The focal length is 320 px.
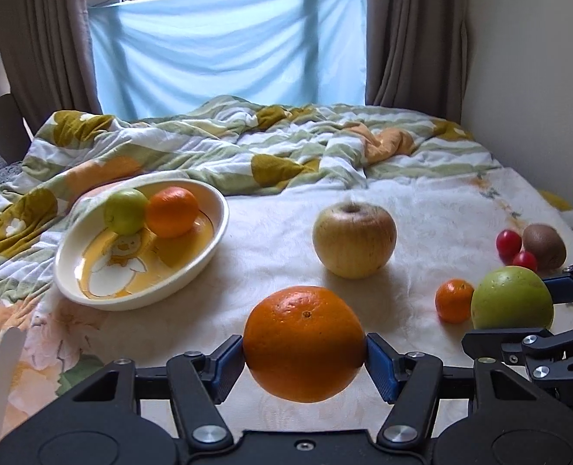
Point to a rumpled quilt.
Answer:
(261, 147)

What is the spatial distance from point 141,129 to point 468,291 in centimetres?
89.2

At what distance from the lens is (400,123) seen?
1061 mm

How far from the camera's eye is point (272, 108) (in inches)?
44.38

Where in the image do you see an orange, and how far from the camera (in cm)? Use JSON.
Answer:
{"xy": [173, 210], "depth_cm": 30.1}

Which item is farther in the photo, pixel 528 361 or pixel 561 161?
pixel 561 161

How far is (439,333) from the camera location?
8.74 inches

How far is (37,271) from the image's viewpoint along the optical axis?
22.69 inches

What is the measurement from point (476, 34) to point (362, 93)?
2.105ft

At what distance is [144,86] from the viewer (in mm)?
1325

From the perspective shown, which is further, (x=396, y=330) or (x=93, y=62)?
(x=93, y=62)

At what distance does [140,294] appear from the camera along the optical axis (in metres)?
0.23

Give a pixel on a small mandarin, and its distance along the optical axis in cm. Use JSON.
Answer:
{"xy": [453, 300], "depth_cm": 22.0}

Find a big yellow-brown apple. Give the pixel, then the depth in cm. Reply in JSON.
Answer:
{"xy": [354, 240], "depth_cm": 24.2}

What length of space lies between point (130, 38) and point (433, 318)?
63.03 inches

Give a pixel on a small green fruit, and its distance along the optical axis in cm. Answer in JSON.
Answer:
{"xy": [125, 209], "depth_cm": 30.9}

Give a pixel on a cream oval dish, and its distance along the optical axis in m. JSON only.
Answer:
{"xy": [101, 285], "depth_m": 0.274}

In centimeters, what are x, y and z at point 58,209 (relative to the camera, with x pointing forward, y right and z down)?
(75.1, -64.8, -8.5)

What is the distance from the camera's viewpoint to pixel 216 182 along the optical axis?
0.74m

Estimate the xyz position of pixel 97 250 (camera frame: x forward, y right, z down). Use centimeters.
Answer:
(31.7, -21.2, 1.4)

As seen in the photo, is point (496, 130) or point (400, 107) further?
point (400, 107)

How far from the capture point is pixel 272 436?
57 mm

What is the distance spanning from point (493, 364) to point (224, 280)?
0.766ft
